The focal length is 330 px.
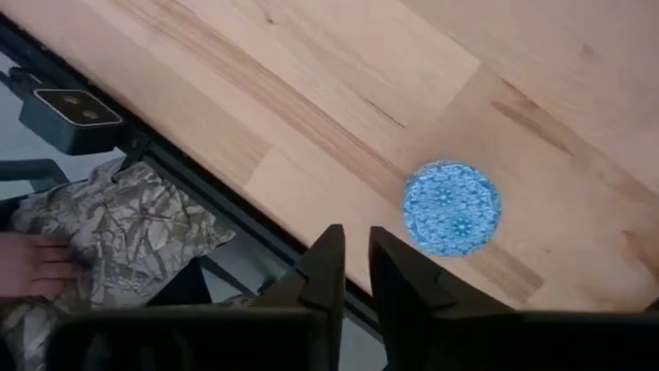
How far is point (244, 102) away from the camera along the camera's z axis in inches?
10.31

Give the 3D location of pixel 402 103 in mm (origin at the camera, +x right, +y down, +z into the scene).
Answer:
(54, -59, 244)

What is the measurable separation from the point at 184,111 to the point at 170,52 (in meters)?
0.05

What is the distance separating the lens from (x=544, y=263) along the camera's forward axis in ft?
0.82

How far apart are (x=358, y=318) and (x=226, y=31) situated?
253 mm

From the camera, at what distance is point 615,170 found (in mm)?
230

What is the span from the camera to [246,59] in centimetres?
25.5

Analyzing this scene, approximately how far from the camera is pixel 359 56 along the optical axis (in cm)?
24.2

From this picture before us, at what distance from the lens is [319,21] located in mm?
241

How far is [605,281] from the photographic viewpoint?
0.24m

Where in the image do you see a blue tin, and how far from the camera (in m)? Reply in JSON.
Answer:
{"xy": [452, 207], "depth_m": 0.212}

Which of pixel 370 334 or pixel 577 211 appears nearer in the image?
pixel 577 211

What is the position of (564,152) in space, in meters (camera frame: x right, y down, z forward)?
(0.166, -0.022, 0.233)

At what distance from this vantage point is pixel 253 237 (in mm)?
277

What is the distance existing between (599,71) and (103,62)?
0.37 m

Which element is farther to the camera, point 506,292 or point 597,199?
point 506,292

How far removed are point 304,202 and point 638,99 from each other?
242mm
